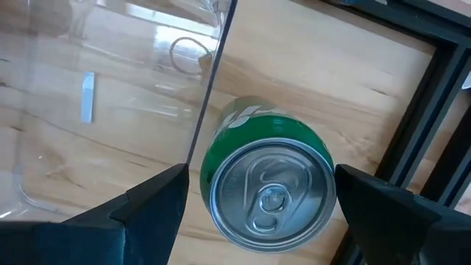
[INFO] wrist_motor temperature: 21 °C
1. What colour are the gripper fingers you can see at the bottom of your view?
Black
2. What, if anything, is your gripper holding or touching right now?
The gripper's fingers are on either side of a green can and appear to be gripping it.
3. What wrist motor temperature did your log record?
The log recorded a wrist motor temperature of 21 °C.
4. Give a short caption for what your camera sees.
Can between black gripper fingers
